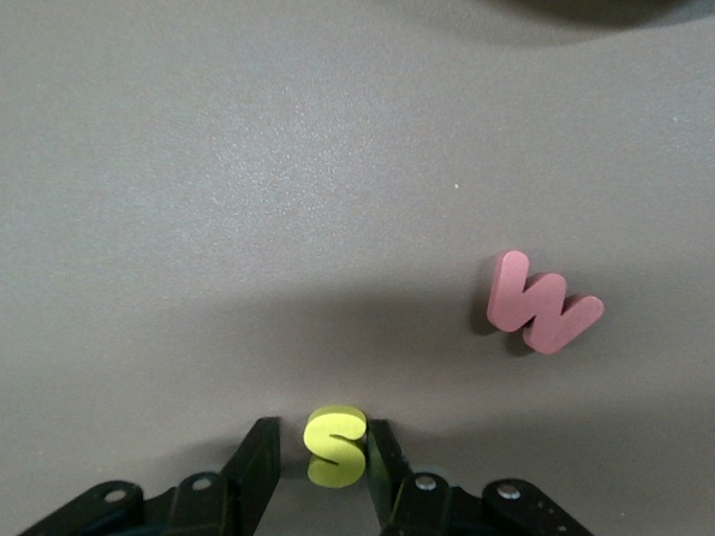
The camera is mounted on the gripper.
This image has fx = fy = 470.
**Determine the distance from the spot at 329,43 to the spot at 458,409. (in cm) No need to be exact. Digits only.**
13

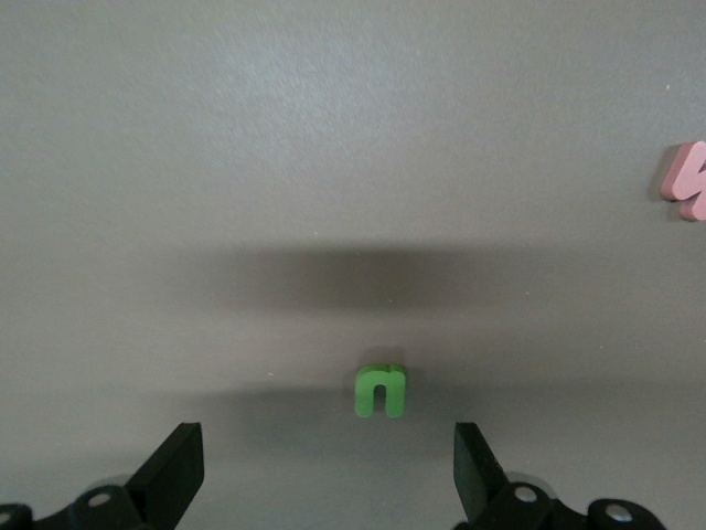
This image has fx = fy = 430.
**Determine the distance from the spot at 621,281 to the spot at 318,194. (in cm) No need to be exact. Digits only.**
15

